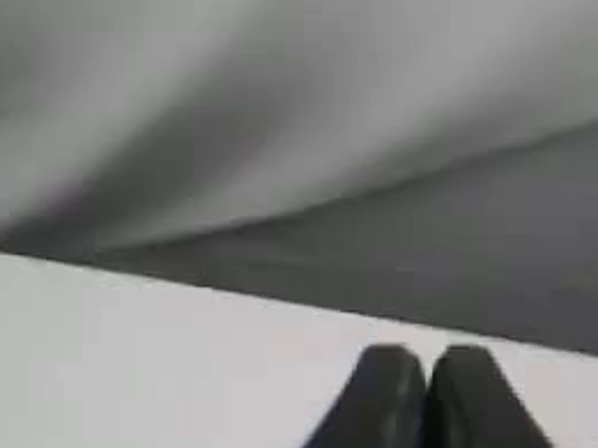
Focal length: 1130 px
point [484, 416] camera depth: 9.7 cm.
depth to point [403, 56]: 84.7 cm.
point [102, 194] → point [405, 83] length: 28.7 cm.
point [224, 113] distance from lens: 92.3 cm.
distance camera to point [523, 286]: 94.8 cm.
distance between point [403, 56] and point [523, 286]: 23.4 cm.
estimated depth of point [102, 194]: 98.2 cm.
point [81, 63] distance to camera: 92.8 cm.
